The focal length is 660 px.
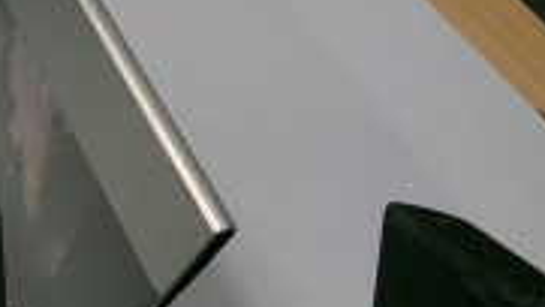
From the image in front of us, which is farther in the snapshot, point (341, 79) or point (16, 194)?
point (341, 79)

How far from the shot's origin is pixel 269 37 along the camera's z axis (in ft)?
1.258

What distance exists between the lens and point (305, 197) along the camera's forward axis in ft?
1.090

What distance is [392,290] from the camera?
0.320 feet

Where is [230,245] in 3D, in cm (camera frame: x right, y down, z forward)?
(-2.0, 4.2, 30.3)

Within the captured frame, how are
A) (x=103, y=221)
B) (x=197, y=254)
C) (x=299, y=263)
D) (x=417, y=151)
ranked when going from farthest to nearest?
(x=417, y=151) > (x=299, y=263) > (x=103, y=221) > (x=197, y=254)

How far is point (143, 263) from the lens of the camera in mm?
147

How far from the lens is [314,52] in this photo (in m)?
0.389

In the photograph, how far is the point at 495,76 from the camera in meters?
0.425

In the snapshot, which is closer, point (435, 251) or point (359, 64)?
point (435, 251)

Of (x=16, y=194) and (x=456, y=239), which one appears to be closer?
(x=456, y=239)

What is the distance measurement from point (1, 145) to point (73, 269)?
0.175ft

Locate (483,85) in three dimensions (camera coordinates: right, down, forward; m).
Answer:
(0.119, -0.038, 0.417)

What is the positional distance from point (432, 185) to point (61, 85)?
24.5 centimetres

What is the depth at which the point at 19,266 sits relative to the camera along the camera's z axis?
20.9 centimetres

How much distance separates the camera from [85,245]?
171 mm

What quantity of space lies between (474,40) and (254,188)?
0.216m

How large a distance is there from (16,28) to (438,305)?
0.461 ft

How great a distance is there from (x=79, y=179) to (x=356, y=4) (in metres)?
0.290

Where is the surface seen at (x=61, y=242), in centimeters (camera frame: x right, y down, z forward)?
(-6.1, 2.6, 18.1)

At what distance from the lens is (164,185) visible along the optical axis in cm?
13.6

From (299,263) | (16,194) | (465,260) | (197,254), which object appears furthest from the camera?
(299,263)

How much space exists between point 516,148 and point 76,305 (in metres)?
0.291
